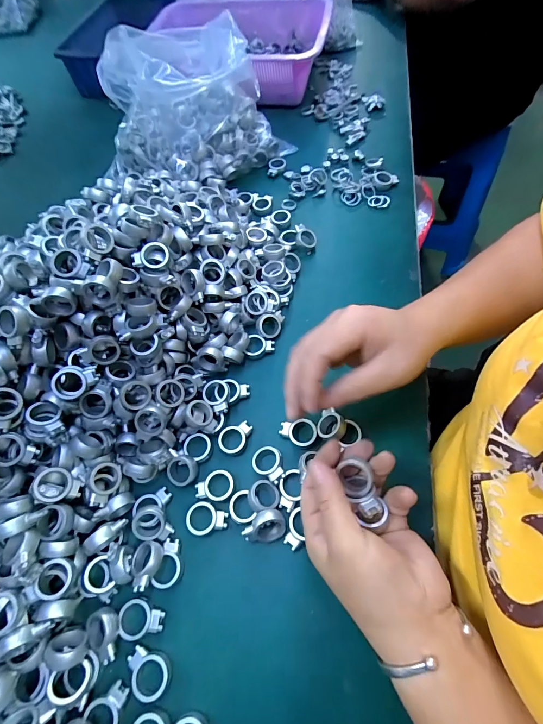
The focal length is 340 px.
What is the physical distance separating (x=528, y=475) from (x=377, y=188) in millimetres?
396

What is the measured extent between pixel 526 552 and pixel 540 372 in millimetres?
100

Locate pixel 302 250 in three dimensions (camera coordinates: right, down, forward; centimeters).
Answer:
(3.9, -13.9, 42.3)

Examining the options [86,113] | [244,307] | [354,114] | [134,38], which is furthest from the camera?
[86,113]

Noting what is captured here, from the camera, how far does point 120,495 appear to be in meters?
0.290

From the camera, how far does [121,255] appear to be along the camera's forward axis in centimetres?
32.2

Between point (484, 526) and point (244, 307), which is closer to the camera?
point (484, 526)

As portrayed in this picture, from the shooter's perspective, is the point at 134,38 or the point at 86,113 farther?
the point at 86,113

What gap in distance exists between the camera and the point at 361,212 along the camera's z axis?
44.5cm

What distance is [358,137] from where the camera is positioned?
19.91 inches

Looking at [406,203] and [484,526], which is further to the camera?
[406,203]

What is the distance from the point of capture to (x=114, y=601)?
0.877 feet

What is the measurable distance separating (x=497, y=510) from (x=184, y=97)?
1.755 ft

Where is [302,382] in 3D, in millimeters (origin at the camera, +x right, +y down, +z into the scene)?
(21, 14, 238)

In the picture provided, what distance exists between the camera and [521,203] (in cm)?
143.6

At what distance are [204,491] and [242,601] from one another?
8.7 cm

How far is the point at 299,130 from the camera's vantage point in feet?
1.737

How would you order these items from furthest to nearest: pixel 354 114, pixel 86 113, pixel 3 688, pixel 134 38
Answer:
pixel 86 113 > pixel 354 114 > pixel 134 38 > pixel 3 688

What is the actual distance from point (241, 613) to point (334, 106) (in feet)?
2.203

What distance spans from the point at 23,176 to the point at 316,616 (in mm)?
764

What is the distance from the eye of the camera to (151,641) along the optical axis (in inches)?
10.09

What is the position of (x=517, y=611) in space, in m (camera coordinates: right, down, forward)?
(0.120, 0.122, 0.167)

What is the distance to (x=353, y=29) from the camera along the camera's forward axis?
0.584 m
